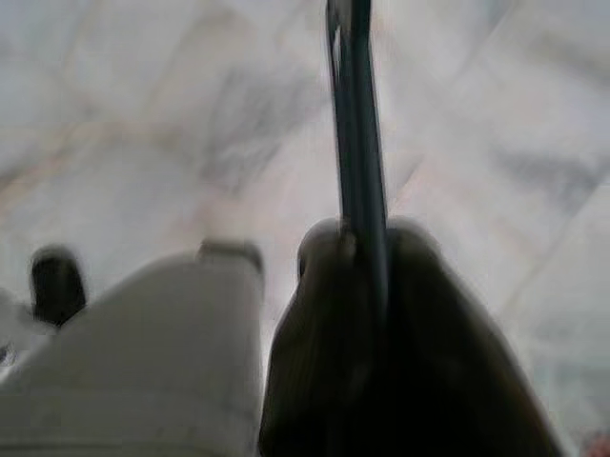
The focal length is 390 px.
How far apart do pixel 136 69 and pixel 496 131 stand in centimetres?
60.9

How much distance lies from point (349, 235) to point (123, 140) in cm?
62.1

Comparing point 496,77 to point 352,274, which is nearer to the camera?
point 352,274

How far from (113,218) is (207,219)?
147mm

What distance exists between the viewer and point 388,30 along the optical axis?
2.108ft

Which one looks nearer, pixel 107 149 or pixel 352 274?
pixel 352 274

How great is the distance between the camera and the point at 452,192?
0.662 m

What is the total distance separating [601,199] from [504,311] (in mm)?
270

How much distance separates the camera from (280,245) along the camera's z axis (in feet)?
2.093

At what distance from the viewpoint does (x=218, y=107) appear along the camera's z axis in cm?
62.2

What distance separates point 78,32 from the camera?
598 mm

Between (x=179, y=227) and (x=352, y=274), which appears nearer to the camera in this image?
(x=352, y=274)

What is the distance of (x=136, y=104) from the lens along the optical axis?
23.96 inches

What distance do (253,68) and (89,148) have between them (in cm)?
29.0

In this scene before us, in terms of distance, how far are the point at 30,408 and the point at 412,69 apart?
0.667m

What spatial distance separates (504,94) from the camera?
665 mm

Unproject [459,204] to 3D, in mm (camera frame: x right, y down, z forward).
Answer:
(270, -32, 664)

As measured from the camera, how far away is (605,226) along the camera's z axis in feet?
2.261

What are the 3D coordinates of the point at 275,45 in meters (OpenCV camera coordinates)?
(-0.047, -0.290, 0.626)

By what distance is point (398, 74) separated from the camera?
2.121 feet

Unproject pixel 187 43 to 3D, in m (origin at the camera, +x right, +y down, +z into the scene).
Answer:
(-0.188, -0.288, 0.614)
